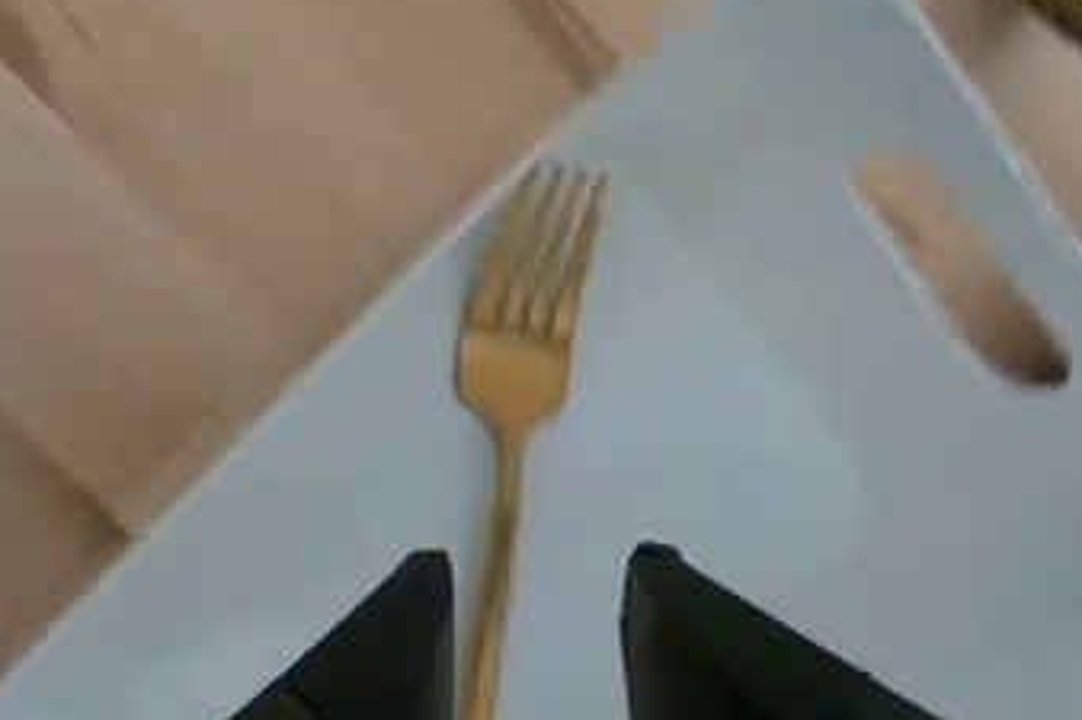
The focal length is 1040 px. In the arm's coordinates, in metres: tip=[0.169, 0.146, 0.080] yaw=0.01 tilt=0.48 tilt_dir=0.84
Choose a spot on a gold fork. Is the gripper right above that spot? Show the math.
Gold fork: pixel (516, 404)
Spot straight below the gripper: (336, 499)
Offset right in the image: about 0.038 m
Offset up in the image: about 0.019 m
Image right, in the arm's axes = (cos(yaw), sin(yaw)) = (cos(0.01), sin(0.01)) = (1.000, 0.010)
Image up, in the arm's axes = (-sin(yaw), cos(yaw)) = (-0.010, 1.000)
Move = offset right * image right + offset up * image up = 0.038 * (1.000, 0.010) + 0.019 * (-0.010, 1.000) = (0.038, 0.019) m
Goal = tip + move = (0.169, 0.146) + (0.038, 0.019) = (0.207, 0.165) m
Distance to move = sqrt(0.038^2 + 0.019^2) = 0.042 m
Lined up (within 0.02 m)? 0.042 >= 0.02, so no
